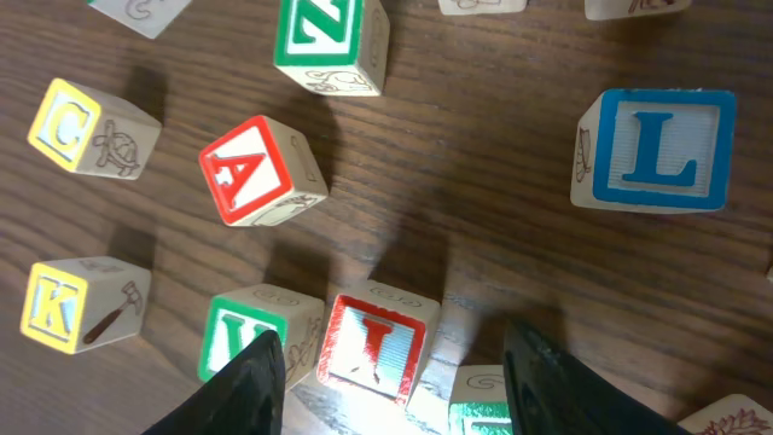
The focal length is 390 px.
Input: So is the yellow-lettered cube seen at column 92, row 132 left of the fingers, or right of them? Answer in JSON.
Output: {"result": "left"}
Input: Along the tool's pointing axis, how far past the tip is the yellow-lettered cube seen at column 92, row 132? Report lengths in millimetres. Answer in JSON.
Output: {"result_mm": 78}
